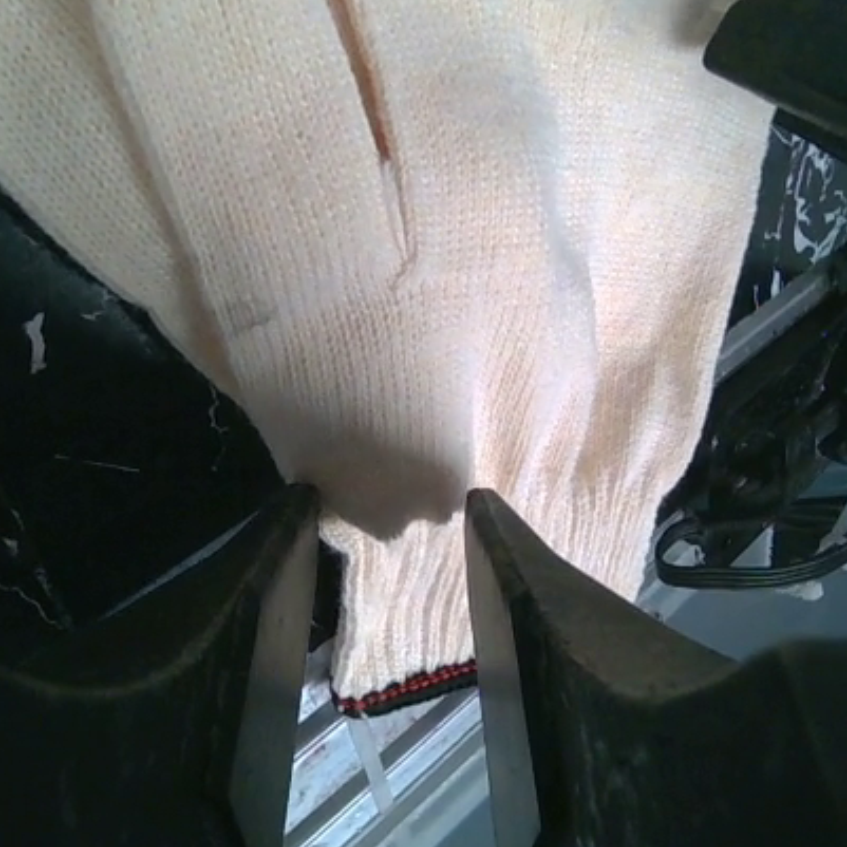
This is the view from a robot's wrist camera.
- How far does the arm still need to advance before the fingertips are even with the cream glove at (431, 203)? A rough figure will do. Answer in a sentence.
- The gripper's remaining advance to be level with the cream glove at (431, 203) is 2 cm.
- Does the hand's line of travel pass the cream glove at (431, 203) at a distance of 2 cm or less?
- no
